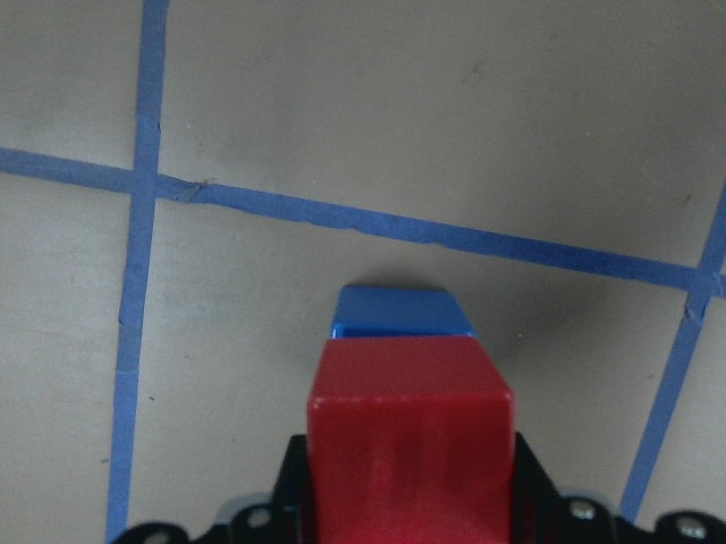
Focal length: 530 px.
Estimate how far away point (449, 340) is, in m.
0.163
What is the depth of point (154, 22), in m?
0.200
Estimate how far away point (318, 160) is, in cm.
21.1
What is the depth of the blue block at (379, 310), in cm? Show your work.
True span: about 4.8 cm
Opposite edges: (334, 311), (460, 309)
Span in the image = sqrt((460 - 334)^2 + (311 - 309)^2) = 126 px
Depth = focal length * true span / span in the image = 530 * 4.8 / 126 = 20.2 cm
